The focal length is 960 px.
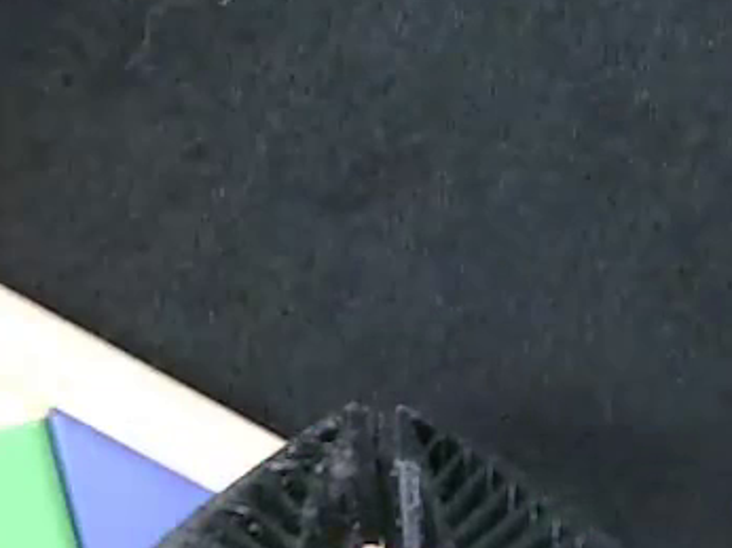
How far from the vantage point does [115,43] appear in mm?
155

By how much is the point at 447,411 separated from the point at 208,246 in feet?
0.151

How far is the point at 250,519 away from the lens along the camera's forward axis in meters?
0.107

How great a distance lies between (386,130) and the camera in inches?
6.24

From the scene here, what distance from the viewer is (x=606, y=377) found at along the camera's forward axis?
15.8 centimetres

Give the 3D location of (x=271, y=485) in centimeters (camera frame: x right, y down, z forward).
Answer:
(-1.1, 2.5, 11.4)

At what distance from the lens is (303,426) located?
0.498 ft

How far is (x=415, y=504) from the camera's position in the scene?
11.6cm

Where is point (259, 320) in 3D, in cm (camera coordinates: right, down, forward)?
(-1.7, 0.7, 15.3)

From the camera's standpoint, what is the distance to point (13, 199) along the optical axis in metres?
0.151

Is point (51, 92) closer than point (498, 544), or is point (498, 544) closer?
point (498, 544)

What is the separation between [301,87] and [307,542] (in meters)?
0.079

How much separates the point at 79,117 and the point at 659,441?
107 mm

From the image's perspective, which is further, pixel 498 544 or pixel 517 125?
pixel 517 125

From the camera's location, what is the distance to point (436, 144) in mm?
159

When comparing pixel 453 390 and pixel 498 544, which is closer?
pixel 498 544

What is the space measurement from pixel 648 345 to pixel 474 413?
32 millimetres

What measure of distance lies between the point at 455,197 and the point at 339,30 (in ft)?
0.108

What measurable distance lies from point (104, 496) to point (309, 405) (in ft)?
0.107

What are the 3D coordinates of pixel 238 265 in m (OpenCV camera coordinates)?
(-0.020, -0.001, 0.154)

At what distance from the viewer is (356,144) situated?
0.158m
